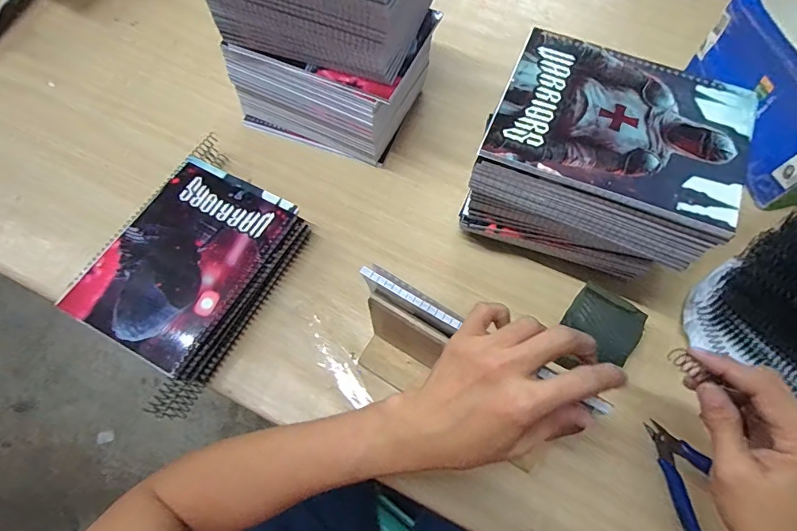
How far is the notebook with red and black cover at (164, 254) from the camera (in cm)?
45.7
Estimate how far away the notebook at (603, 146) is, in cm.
36.3
